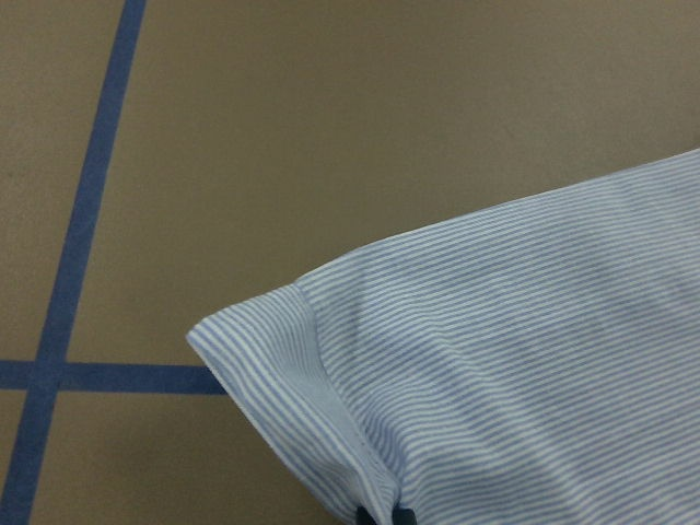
**Question:** How distant is the point at (420,222) from the point at (350,46), in inches? Answer in JSON.
**Answer:** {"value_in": 3.9}

**Question:** When you look at this picture and think about how far things are from the camera, which would you say is nearer, the point at (420,222) or the point at (387,366)? Answer in JSON.
**Answer:** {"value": "point at (387,366)"}

**Question:** which of the point at (120,143) and the point at (350,46) does the camera see from farther away
Answer in JSON.
**Answer:** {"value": "point at (350,46)"}

**Question:** Farther one, the point at (26,358) or the point at (220,176)? Answer in JSON.
**Answer:** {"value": "point at (220,176)"}

**Question:** What distance is the point at (405,362) from the camera at, in inches? Answer in JSON.
**Answer:** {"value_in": 7.4}

